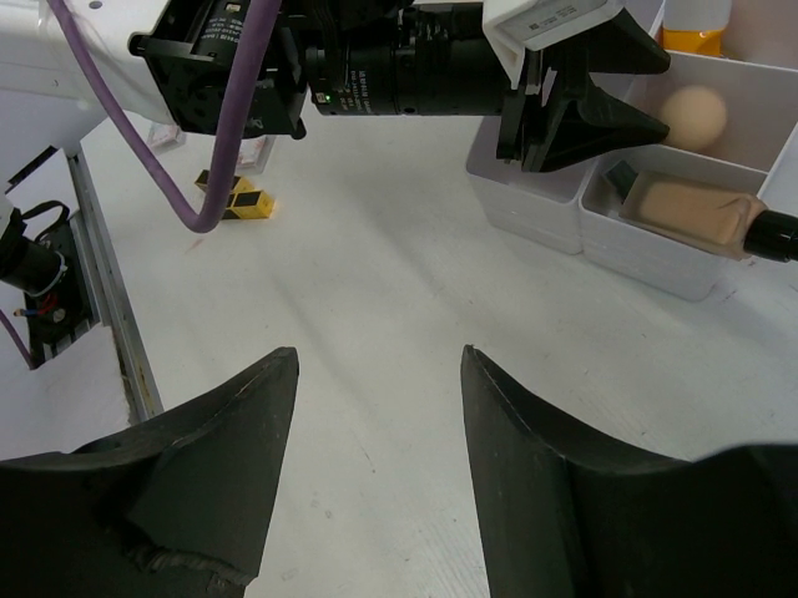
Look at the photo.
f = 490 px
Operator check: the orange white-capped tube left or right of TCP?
right

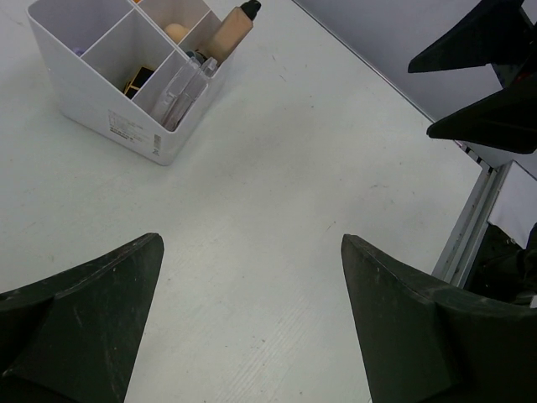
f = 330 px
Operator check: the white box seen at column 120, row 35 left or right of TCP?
left

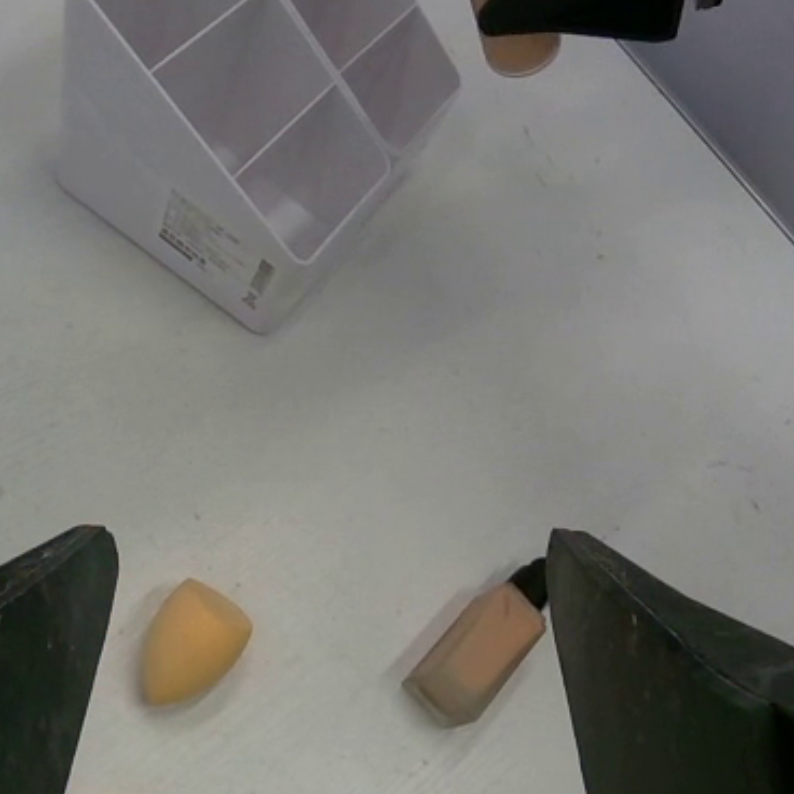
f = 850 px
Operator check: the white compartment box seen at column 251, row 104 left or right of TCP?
left

